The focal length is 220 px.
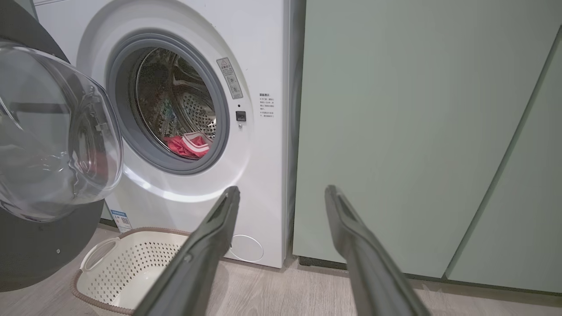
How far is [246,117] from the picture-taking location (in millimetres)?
500

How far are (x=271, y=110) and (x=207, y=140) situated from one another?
285mm

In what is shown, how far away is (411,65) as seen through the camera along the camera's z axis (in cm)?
38.8

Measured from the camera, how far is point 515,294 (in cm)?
63.6

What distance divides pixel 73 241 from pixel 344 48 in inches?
25.80

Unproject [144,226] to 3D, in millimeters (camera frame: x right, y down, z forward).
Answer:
(-481, 173, 743)

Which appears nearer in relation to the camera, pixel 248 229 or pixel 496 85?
pixel 496 85

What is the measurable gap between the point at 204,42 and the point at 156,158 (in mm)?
362

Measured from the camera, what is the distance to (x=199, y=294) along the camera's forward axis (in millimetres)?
64

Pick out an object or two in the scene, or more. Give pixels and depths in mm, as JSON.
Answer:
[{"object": "green cabinet", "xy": [417, 131], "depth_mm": 437}, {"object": "warning sticker", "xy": [229, 78], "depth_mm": 469}]

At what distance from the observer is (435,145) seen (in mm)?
443

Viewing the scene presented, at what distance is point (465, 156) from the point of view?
17.35 inches

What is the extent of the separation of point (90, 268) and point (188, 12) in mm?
662

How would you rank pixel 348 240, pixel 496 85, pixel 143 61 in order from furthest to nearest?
pixel 143 61 → pixel 496 85 → pixel 348 240

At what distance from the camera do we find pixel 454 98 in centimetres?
39.8

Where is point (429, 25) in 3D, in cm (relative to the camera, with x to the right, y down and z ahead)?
(25.3, -26.0, 35.5)

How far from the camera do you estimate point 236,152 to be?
1.804 feet

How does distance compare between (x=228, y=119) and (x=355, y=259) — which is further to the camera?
(x=228, y=119)
